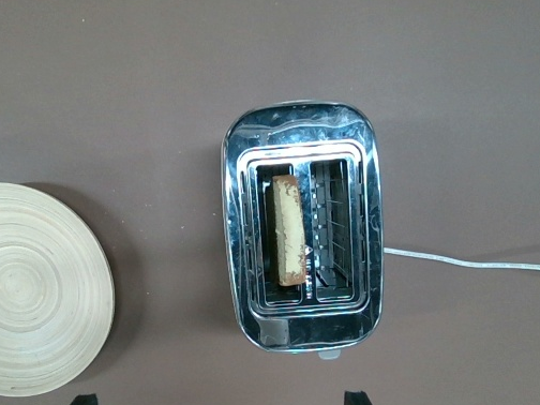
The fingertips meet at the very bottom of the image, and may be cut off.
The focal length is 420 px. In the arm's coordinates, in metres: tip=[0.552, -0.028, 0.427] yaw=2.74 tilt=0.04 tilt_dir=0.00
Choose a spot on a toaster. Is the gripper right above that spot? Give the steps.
Toaster: at (241, 249)
Where the gripper would land: (246, 275)
Offset right in the image ~ -0.004 m
Offset up in the image ~ 0.028 m
Image right, in the arm's axes = (cos(yaw), sin(yaw)) = (cos(2.74), sin(2.74)) = (-0.920, 0.391)
Image up, in the arm's axes = (-sin(yaw), cos(yaw)) = (-0.391, -0.920)
Move = offset right * image right + offset up * image up = -0.004 * (-0.920, 0.391) + 0.028 * (-0.391, -0.920) = (-0.007, -0.027) m
Target = tip + move = (0.552, -0.028) + (-0.007, -0.027) = (0.545, -0.055) m
Length of the move = sqrt((-0.007)**2 + (-0.027)**2) = 0.028 m
Lined up (within 0.02 m)? 0.028 >= 0.02, so no
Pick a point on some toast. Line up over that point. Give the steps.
Toast: at (288, 230)
Where the gripper would land: (246, 275)
Offset right in the image ~ 0.040 m
Offset up in the image ~ 0.049 m
Image right, in the arm's axes = (cos(yaw), sin(yaw)) = (cos(2.74), sin(2.74)) = (-0.920, 0.391)
Image up, in the arm's axes = (-sin(yaw), cos(yaw)) = (-0.391, -0.920)
Move = offset right * image right + offset up * image up = 0.040 * (-0.920, 0.391) + 0.049 * (-0.391, -0.920) = (-0.056, -0.029) m
Target = tip + move = (0.552, -0.028) + (-0.056, -0.029) = (0.496, -0.057) m
Length of the move = sqrt((-0.056)**2 + (-0.029)**2) = 0.063 m
Already lined up (within 0.02 m)? 0.063 >= 0.02, so no
